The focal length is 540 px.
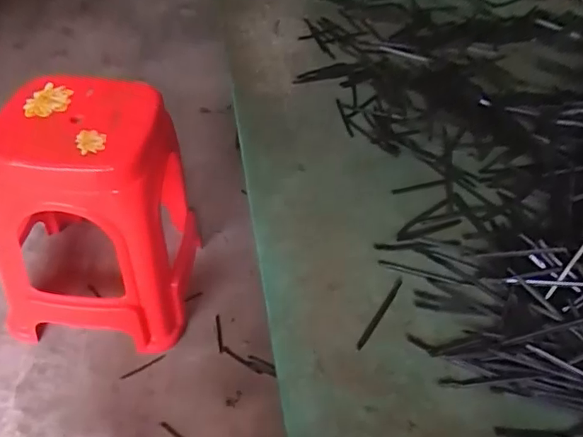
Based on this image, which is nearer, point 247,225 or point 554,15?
point 554,15

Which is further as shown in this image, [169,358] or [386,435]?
[169,358]

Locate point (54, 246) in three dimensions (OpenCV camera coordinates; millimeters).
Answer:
(-593, 70, 1319)

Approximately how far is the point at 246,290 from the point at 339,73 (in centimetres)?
58.5

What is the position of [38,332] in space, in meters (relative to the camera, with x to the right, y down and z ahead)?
(-0.552, 0.250, 1.146)

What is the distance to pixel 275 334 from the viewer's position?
0.528 meters

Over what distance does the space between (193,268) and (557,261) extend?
928 millimetres

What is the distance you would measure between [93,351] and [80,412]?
0.156 metres

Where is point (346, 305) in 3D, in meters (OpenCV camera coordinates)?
(0.056, 0.089, 0.560)

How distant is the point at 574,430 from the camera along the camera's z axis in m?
0.484

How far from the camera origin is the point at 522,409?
0.497 meters

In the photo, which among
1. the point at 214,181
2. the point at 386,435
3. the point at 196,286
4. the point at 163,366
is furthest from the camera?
the point at 214,181

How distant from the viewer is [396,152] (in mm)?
744

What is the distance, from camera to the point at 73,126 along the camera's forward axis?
976mm

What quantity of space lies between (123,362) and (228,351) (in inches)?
8.97

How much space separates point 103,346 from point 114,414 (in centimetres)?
15.4

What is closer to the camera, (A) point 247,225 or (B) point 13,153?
(B) point 13,153

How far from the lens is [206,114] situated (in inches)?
65.59

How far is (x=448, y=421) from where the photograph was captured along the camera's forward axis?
1.601ft

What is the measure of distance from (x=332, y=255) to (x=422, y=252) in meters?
0.102

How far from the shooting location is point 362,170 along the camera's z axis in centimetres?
70.8

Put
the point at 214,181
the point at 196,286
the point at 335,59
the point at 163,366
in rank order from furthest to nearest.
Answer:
the point at 214,181
the point at 196,286
the point at 163,366
the point at 335,59

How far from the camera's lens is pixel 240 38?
997mm
